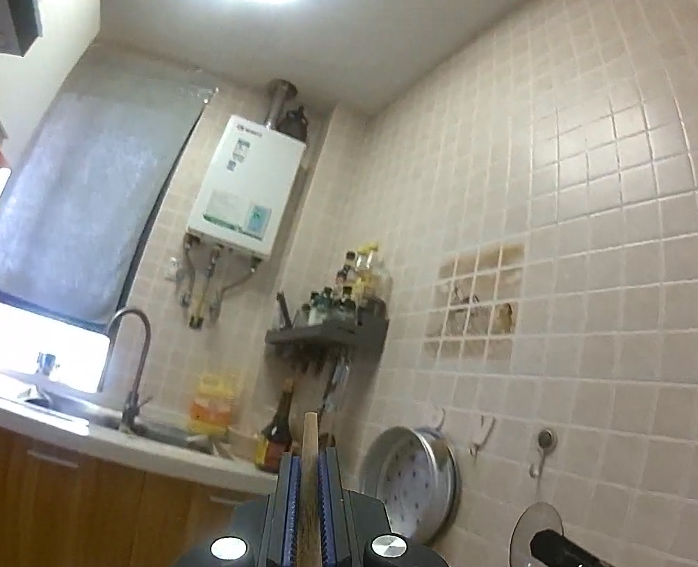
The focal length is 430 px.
Please tell me the depth of point (x=366, y=440) as seen from the camera. In mm, please. Reply in plain English. It's 1056 millimeters away.
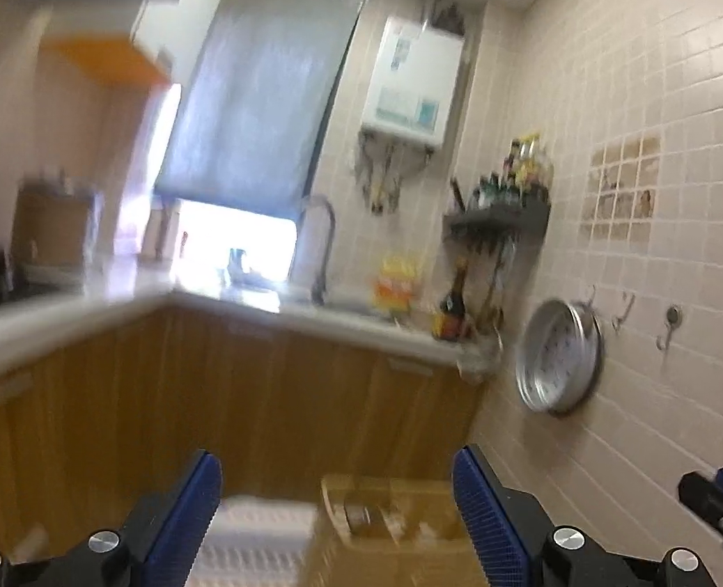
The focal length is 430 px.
Please tell me the depth of point (x=180, y=319) as seen from the camera. In mm, please. Reply in plain English. It's 1202 millimeters away.
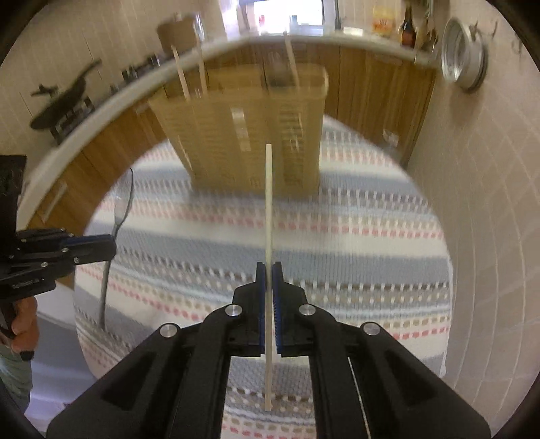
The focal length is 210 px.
Please tell me the depth of point (x=232, y=190) as seen from the camera. In mm, please. Reply in plain English. It's 280 millimeters away.
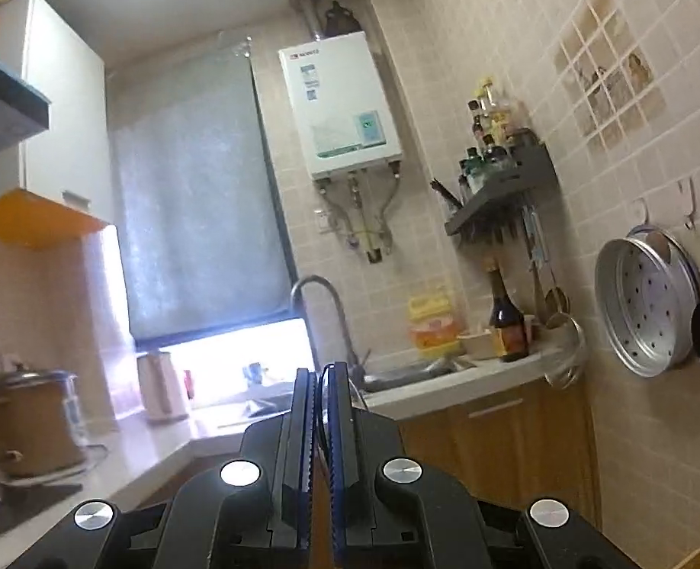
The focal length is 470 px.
Please tell me the depth of point (x=209, y=379) as seen from the camera. In mm, please. Reply in plain English. It's 1693 millimeters away.
